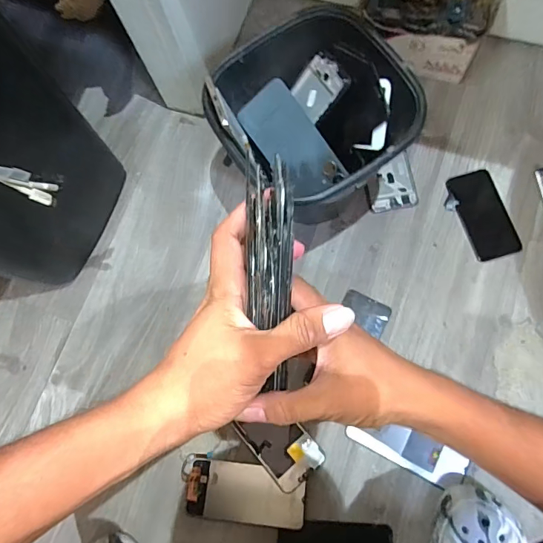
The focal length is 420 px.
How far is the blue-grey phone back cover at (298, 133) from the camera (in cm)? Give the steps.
Endpoints: (256, 94), (324, 190)
Actual size ≈ 15.1 cm
Size in pixels = √((324 − 256)² + (190 − 94)²) = 118 px
Distance = focal length × actual size / size in pixels = 420 × 15.1 / 118 = 53.7 cm
